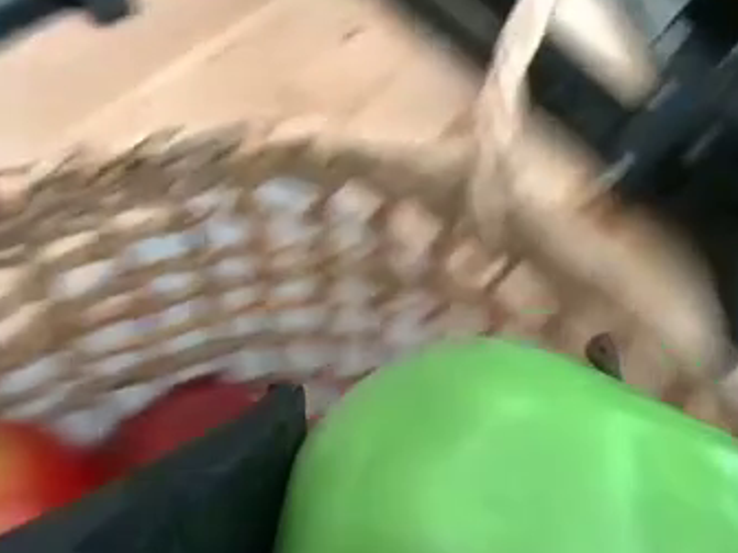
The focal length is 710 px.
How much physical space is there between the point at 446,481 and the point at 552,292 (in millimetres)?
149

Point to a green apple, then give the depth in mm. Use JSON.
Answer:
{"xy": [539, 529], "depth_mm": 71}

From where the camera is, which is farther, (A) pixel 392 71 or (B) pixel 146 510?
(A) pixel 392 71

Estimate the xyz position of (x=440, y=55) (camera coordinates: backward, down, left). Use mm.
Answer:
(-507, -157, -52)

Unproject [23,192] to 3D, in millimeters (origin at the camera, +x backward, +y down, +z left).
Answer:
(-174, -19, 77)

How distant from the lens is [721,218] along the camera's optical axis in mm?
266

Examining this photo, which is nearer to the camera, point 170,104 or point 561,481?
point 561,481

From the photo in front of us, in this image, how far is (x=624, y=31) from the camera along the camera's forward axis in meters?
0.606

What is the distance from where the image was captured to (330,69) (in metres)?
0.466

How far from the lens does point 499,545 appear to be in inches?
2.80

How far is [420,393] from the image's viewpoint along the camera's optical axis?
8.7 cm

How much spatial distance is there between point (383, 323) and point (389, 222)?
0.075 m

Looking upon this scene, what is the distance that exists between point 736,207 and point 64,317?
23.9 cm

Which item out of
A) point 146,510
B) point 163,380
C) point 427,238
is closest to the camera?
point 146,510

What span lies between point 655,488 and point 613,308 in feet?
0.428

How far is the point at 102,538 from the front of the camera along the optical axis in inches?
2.55

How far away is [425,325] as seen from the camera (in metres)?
0.292

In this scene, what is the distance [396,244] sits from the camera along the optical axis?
248 millimetres
